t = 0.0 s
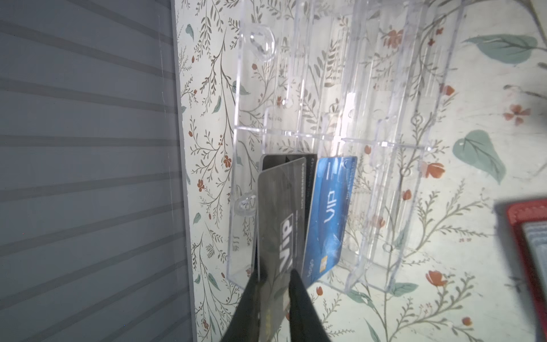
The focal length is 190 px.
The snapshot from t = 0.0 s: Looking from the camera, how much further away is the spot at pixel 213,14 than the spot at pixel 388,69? It's 107 mm deeper.
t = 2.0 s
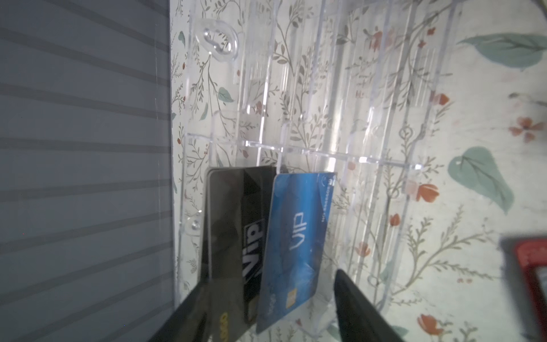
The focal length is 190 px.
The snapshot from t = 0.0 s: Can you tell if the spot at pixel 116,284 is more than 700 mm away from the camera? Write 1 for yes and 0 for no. 0
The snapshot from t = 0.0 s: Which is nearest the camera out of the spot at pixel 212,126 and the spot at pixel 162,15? The spot at pixel 212,126 is in front.
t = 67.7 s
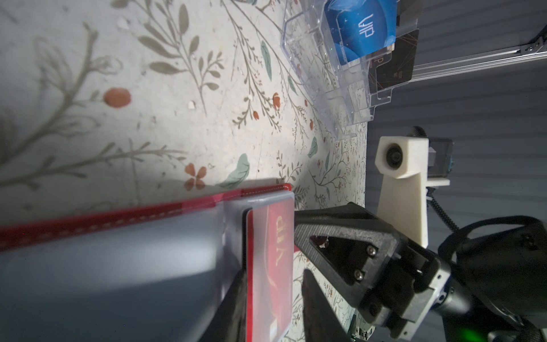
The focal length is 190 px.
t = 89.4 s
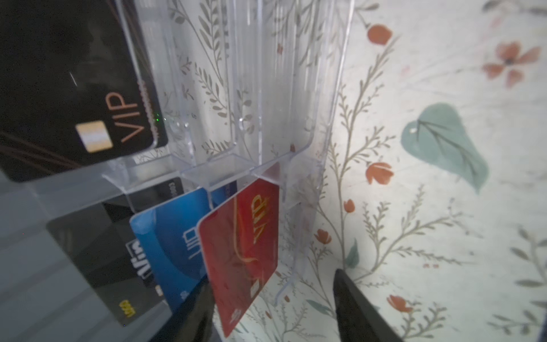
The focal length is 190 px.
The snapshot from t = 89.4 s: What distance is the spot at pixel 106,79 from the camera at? It's roughly 76 mm from the lens.
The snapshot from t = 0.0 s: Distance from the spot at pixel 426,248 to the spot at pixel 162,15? Roughly 478 mm in a straight line.
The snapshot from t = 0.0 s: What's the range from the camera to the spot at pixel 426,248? Around 149 mm.
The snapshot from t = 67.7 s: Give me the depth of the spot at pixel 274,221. Maybe 112 mm.
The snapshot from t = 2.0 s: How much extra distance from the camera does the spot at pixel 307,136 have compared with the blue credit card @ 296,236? 57 mm farther.
